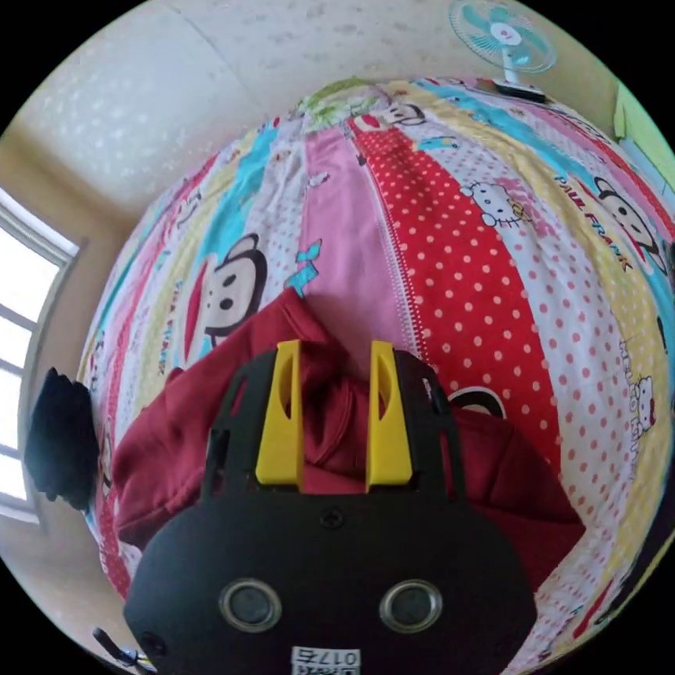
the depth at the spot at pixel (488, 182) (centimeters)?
17.7 cm
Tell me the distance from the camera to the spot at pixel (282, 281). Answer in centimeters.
22.3 cm
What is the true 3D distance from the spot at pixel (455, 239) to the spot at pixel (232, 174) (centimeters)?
56.6 cm
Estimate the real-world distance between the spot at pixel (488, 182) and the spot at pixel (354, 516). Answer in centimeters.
30.3 cm
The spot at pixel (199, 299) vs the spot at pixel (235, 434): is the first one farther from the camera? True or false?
true
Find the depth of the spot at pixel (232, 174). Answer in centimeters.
43.9 cm
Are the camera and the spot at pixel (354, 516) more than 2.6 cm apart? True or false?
true
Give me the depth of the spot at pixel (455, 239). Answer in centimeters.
16.6 cm
